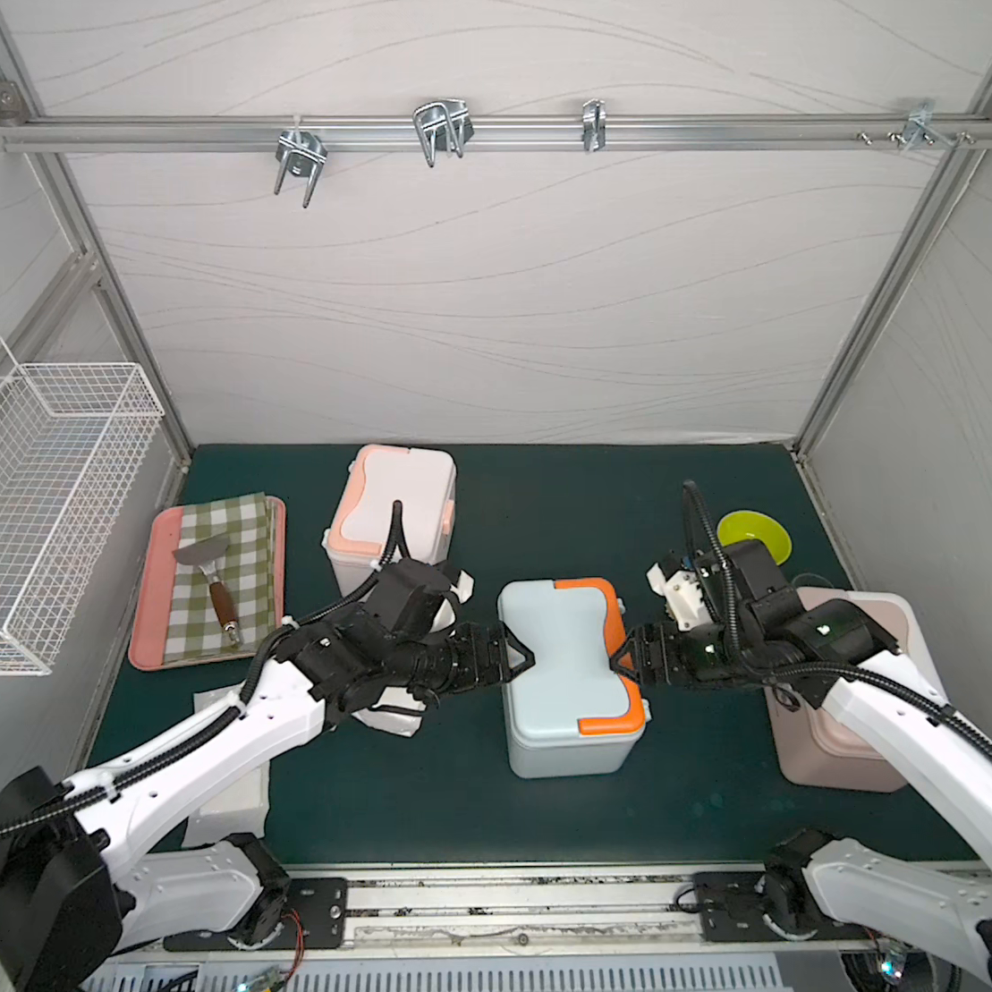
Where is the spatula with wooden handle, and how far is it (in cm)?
(215, 549), 108.1 cm
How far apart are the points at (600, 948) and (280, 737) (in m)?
0.483
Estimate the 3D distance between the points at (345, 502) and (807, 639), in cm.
63.1
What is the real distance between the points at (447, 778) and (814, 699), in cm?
48.4
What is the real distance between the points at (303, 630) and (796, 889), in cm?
55.8
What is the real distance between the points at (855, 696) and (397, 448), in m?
0.711
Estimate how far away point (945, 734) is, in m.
0.468
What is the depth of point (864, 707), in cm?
49.3
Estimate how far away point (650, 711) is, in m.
0.778
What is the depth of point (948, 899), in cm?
51.5
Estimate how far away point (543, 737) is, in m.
0.746
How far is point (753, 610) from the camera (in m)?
0.584
